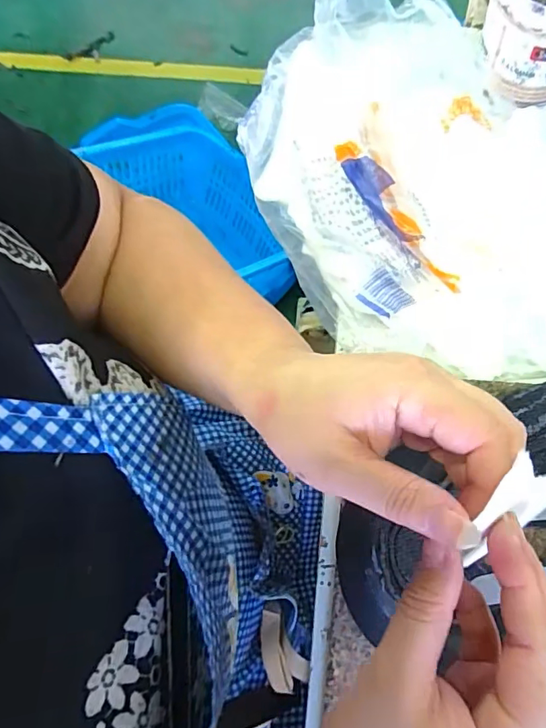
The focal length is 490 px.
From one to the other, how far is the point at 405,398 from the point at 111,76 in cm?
169.0

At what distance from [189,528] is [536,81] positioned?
0.443 m

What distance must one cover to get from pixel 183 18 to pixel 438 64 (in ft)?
4.714

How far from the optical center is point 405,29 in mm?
438

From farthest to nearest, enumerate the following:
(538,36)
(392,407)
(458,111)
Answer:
1. (458,111)
2. (538,36)
3. (392,407)

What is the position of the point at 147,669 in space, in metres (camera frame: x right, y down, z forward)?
(-0.047, 0.128, 0.210)

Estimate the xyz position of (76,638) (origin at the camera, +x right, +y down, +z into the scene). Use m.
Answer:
(-0.067, 0.103, 0.194)

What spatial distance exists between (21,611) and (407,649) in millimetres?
130

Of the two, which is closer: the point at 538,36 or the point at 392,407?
the point at 392,407

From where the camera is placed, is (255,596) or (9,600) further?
(255,596)

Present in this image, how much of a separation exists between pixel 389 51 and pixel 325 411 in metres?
0.388

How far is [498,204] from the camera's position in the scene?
39.0 cm

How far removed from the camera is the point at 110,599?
8.25 inches

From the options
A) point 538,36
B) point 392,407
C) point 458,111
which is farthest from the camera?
point 458,111

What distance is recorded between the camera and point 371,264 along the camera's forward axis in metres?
0.372

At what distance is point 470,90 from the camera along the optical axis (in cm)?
43.3

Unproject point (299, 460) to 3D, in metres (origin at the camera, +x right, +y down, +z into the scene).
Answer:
(0.015, 0.040, 0.195)

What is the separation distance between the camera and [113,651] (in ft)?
0.669

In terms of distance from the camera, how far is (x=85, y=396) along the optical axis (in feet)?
0.734

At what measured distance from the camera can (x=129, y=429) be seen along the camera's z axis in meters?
0.238

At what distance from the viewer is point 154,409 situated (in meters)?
0.259

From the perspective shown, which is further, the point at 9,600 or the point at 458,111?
the point at 458,111

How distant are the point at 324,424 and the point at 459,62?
413 millimetres
